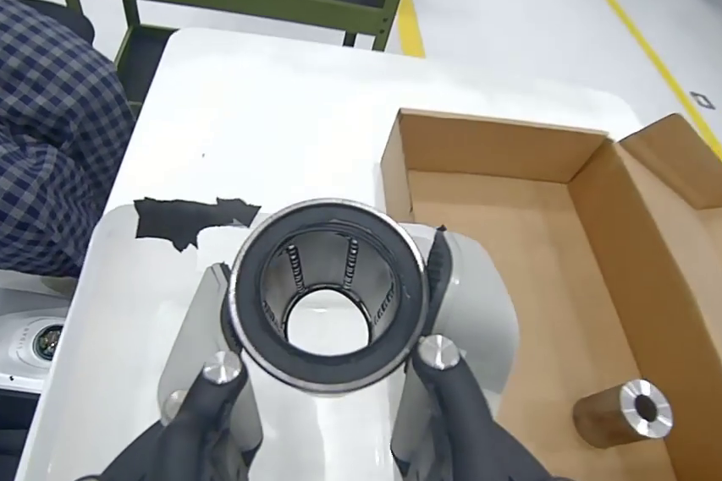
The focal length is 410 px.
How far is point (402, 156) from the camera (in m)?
0.323
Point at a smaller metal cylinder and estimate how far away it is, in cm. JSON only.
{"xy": [631, 412], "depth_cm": 25.6}
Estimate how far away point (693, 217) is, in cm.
44.1
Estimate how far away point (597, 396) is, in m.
0.285
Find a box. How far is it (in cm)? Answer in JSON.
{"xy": [631, 257], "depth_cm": 34.5}
